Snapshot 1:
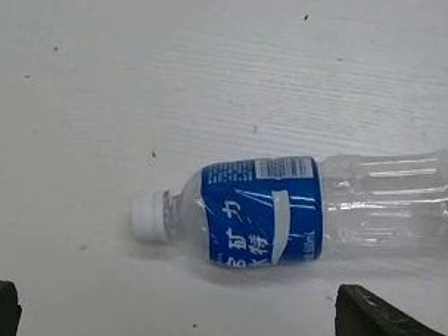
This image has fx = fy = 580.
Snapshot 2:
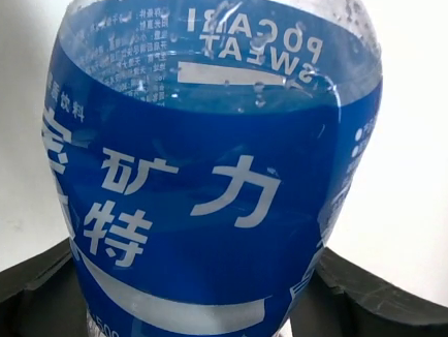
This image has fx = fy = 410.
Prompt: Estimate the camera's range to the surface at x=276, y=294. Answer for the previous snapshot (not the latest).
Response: Maybe 0.383 m.

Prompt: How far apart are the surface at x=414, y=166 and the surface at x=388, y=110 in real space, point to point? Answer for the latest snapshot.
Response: About 0.090 m, straight-line.

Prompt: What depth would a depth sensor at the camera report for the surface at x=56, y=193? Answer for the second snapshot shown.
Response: It's roughly 0.260 m from the lens.

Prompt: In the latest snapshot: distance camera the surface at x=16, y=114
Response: About 0.228 m from the camera.

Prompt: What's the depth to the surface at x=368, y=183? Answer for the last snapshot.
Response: Its depth is about 0.404 m.

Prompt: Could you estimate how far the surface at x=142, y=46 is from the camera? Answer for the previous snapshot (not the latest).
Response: About 0.418 m.

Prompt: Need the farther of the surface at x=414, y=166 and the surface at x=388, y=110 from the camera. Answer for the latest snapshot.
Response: Looks like the surface at x=414, y=166.

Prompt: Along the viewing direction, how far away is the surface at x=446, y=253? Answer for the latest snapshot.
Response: Approximately 0.556 m.

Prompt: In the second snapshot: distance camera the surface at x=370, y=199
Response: Maybe 0.417 m.

